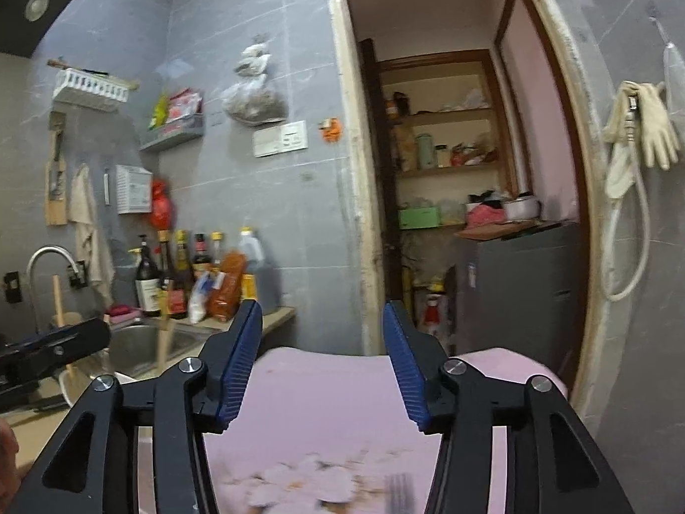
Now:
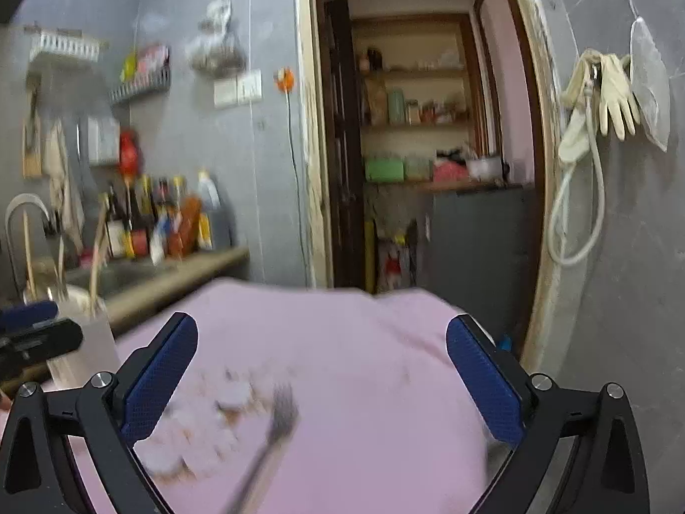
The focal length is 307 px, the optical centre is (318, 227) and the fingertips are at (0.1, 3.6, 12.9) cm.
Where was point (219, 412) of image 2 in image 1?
[325, 509]
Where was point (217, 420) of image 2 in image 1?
out of view
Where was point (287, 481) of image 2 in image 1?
out of view
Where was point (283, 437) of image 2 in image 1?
out of view
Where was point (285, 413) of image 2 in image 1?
[401, 501]
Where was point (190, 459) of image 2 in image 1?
out of view
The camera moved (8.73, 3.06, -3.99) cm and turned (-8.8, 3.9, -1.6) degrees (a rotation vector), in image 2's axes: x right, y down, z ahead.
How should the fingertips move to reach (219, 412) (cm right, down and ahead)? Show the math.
Same point in image 1: (325, 509)
Lens distortion: too large to triangulate
Estimated depth ≈ 26.1 cm
Right of the camera ≈ -10.1 cm
Down from the camera ≈ 19.0 cm
Offset = (right, down, depth) - fingertips = (-10.1, 19.0, 26.1) - (0.1, 3.6, 12.9) = (-10.2, 15.4, 13.2) cm
Would the fingertips close on that exact spot? no
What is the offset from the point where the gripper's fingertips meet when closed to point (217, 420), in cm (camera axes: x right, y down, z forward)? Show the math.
Same point in image 1: out of view, so can't triangulate
Estimated depth ≈ 25.0 cm
Right of the camera ≈ -10.1 cm
Down from the camera ≈ 19.3 cm
Offset = (right, down, depth) - fingertips = (-10.1, 19.3, 25.0) - (0.1, 3.6, 12.9) = (-10.2, 15.7, 12.1) cm
Would the fingertips close on that exact spot? no
